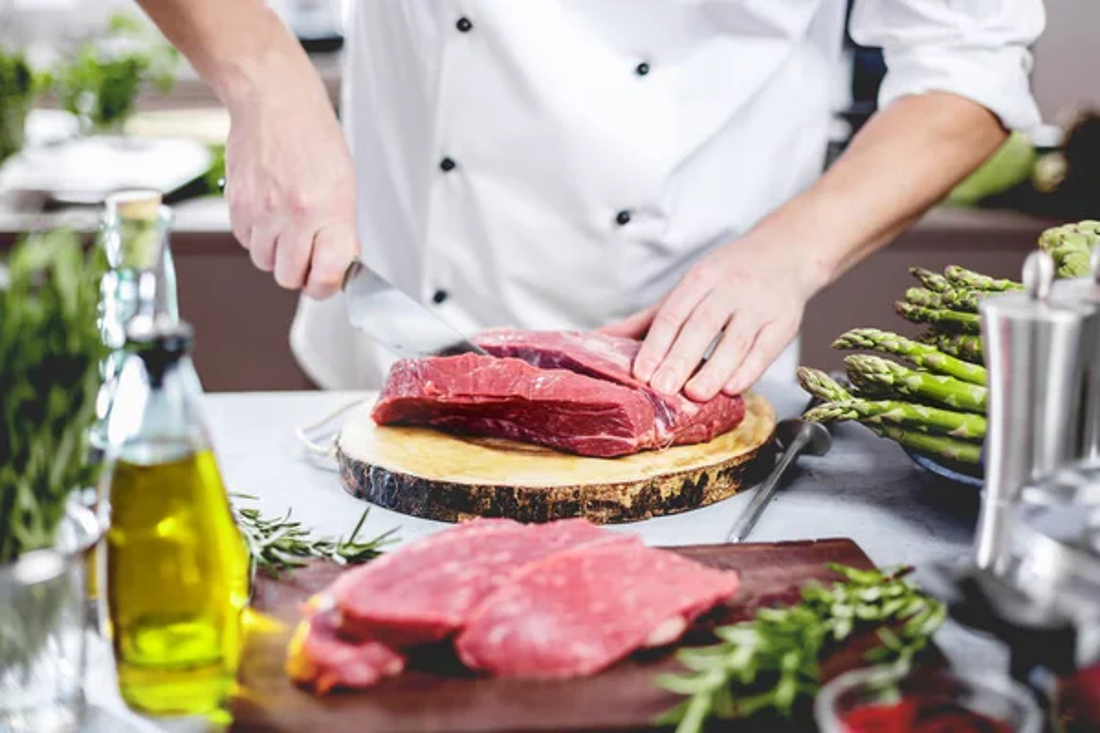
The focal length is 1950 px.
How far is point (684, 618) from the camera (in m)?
1.040
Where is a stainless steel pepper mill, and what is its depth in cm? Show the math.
Position in the image: (1031, 394)
Edges: (998, 570), (1049, 255)
Span in pixels = √((1049 - 998)² + (570 - 255)²) = 319 px
True span ≈ 16.5 cm
Distance = focal length · true span / span in pixels = 1950 · 16.5 / 319 = 100.9 cm
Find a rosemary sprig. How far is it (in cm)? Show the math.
Position in the image: (299, 541)
Edges: (244, 534), (393, 541)
Span in pixels = √((393 - 244)² + (541 - 534)²) = 149 px
True span ≈ 8.8 cm
Distance = focal length · true span / span in pixels = 1950 · 8.8 / 149 = 115.2 cm
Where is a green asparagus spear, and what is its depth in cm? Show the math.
Position in the image: (902, 416)
Edges: (807, 411), (985, 426)
Span in pixels = √((985 - 807)² + (426 - 411)²) = 179 px
True span ≈ 11.5 cm
Distance = focal length · true span / span in pixels = 1950 · 11.5 / 179 = 125.3 cm
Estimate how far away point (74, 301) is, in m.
0.945
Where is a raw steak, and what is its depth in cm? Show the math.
Position in the image: (550, 396)
Edges: (389, 382), (741, 415)
Span in pixels = √((741 - 389)² + (415 - 382)²) = 354 px
True span ≈ 24.4 cm
Distance = focal length · true span / span in pixels = 1950 · 24.4 / 354 = 134.4 cm
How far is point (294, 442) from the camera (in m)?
1.435
